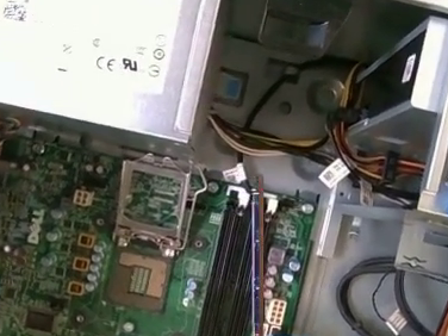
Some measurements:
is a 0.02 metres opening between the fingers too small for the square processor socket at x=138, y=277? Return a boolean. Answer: True
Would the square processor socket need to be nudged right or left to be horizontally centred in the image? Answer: right
